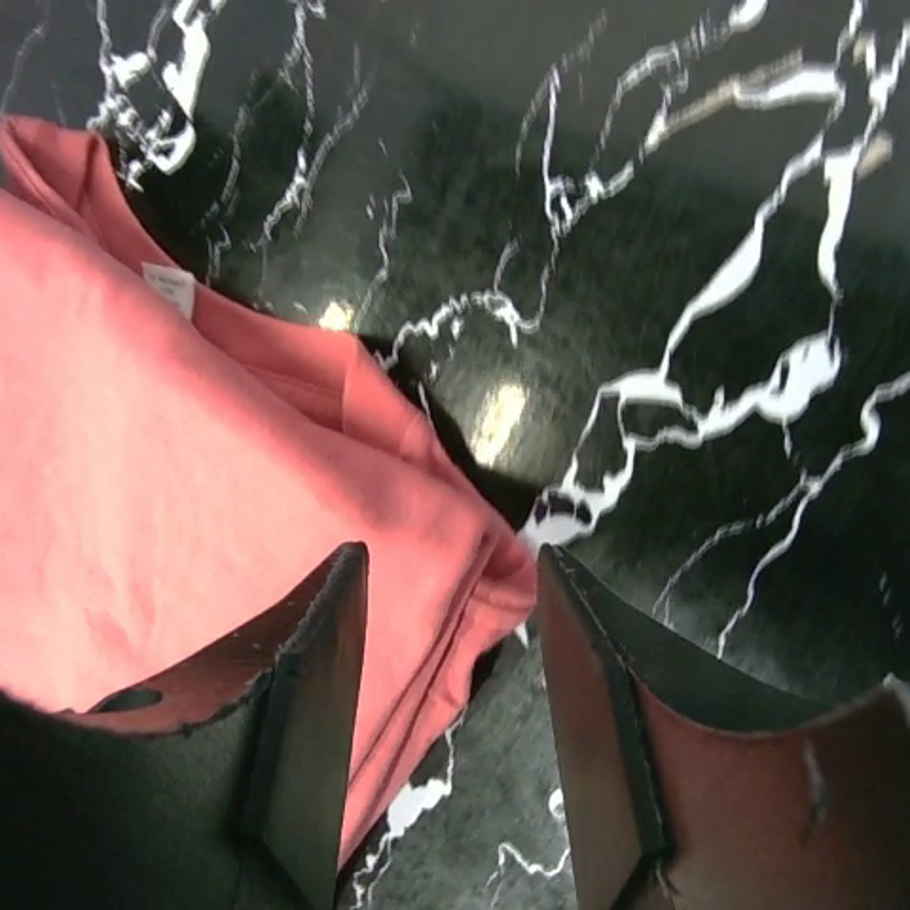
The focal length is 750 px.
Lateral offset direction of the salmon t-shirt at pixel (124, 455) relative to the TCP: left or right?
left
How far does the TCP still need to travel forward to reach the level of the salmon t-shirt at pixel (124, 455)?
approximately 2.6 inches
